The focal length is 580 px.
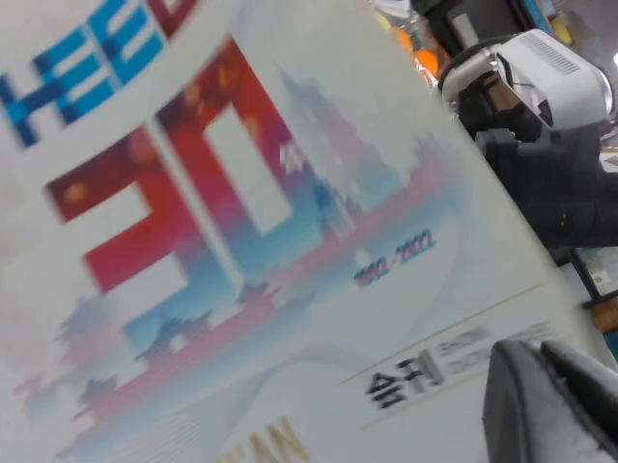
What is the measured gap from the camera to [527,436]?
0.08m

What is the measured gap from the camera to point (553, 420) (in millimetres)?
82

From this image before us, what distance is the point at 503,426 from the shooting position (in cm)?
10.1

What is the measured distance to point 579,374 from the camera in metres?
0.10

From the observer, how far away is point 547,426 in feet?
0.26

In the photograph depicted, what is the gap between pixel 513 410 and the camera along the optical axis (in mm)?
92

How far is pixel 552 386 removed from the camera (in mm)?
91

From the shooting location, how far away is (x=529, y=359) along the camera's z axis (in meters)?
0.10
